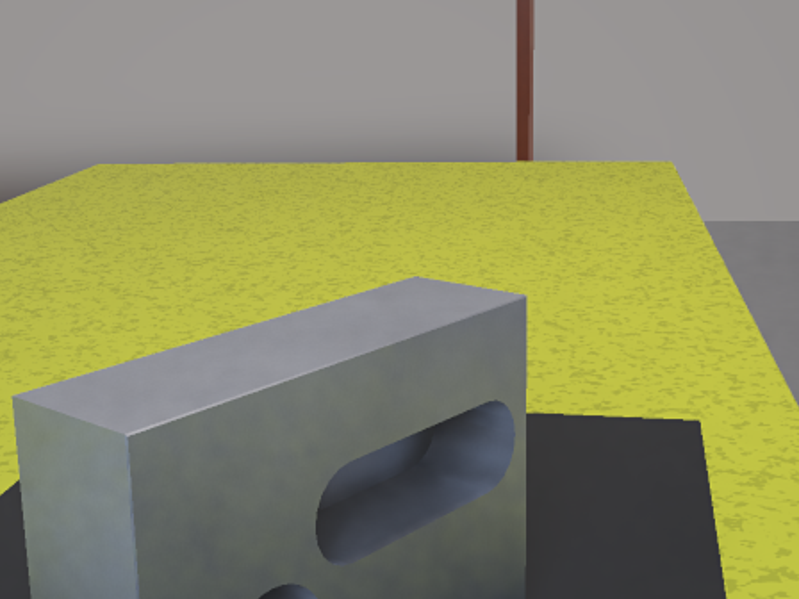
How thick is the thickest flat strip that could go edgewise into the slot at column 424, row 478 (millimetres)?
31 mm

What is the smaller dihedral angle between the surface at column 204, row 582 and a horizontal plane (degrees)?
90°

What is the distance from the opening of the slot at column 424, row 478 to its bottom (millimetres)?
33 mm

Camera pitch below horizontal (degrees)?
14°

